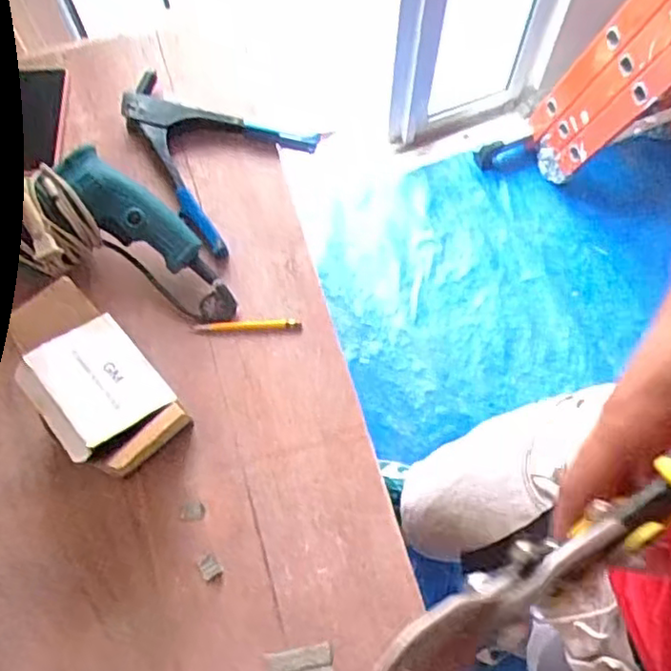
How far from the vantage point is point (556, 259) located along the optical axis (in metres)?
1.62

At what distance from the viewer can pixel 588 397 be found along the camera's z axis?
550 mm

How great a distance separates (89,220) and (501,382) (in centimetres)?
103.2

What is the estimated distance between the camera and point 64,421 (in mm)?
601

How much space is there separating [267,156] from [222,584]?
0.50 m

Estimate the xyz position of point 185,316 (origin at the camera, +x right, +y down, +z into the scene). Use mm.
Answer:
(-167, -21, 751)

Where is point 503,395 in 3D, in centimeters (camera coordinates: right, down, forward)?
(37.3, 13.2, 149.9)

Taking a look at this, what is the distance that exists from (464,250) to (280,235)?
0.93 meters

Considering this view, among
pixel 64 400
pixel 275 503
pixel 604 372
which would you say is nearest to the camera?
pixel 64 400

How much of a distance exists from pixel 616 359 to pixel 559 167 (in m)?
0.48

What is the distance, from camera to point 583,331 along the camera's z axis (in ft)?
5.12

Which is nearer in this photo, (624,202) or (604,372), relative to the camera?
(604,372)

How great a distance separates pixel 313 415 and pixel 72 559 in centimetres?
27.6

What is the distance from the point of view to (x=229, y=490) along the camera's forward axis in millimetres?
683

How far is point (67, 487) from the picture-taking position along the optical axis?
26.85 inches

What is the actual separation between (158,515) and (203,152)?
440 millimetres

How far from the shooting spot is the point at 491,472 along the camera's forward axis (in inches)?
24.57

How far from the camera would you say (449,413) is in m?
1.48

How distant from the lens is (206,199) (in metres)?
0.81

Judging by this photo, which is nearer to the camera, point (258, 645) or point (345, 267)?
point (258, 645)

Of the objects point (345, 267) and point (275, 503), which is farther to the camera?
point (345, 267)

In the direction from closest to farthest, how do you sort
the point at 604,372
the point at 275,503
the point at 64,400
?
the point at 64,400
the point at 275,503
the point at 604,372

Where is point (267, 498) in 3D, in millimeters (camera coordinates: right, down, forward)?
(-69, 165, 683)
